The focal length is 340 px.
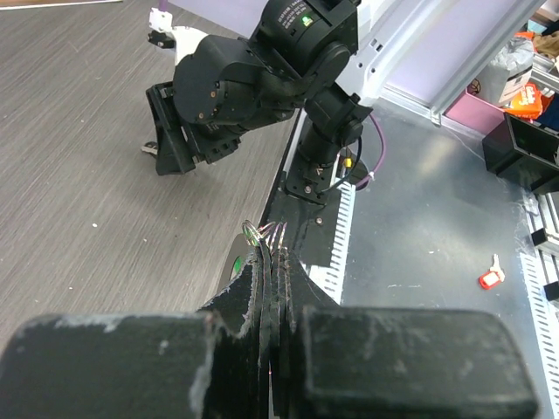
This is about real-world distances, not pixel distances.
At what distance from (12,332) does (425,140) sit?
735mm

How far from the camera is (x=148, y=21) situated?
64.3 cm

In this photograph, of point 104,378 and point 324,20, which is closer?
point 104,378

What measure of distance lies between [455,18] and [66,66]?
2.255 feet

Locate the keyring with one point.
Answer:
(253,229)

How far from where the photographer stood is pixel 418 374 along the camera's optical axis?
3.1 centimetres

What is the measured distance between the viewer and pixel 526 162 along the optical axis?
2.236 ft

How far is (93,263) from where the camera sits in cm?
39.1

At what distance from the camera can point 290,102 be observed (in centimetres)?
33.8

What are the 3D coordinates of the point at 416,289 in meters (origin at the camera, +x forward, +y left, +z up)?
(0.511, -0.203, -0.117)

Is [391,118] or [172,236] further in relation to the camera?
[391,118]

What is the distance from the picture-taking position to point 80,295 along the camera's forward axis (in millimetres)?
369

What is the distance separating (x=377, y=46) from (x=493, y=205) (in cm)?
44.0

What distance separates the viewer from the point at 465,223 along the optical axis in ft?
2.037

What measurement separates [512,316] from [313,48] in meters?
0.524

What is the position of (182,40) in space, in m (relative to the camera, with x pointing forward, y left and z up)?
(0.358, 0.103, 0.180)

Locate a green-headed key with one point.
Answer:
[236,261]

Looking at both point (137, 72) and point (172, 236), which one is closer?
point (172, 236)

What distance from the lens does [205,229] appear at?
0.457m
